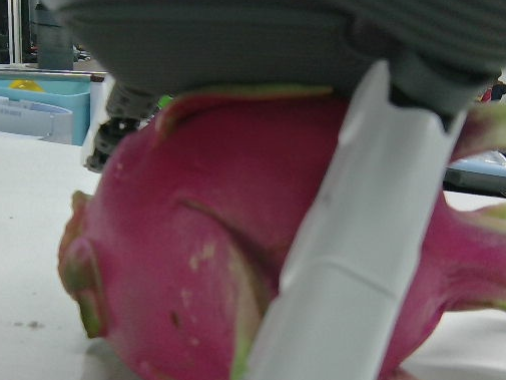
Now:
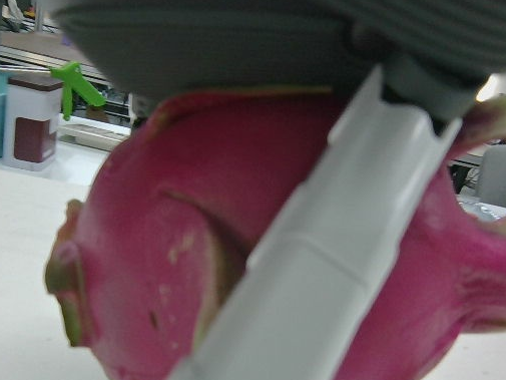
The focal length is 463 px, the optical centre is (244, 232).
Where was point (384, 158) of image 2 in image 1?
moved
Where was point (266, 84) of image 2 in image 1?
moved
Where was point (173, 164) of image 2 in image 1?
moved
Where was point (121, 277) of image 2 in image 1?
moved
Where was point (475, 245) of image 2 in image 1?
moved
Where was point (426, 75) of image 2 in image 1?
on the gripper
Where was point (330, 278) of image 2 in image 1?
moved
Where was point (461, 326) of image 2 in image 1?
on the gripper
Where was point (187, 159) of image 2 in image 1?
moved
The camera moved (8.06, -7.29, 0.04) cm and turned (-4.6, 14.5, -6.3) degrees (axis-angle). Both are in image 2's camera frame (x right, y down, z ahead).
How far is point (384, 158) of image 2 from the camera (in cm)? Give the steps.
Same point in image 1: it moved, so can't triangulate
Estimated depth ≈ 7.0 cm
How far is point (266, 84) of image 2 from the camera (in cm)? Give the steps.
Same point in image 1: it moved, so can't triangulate
Estimated depth ≈ 9.2 cm
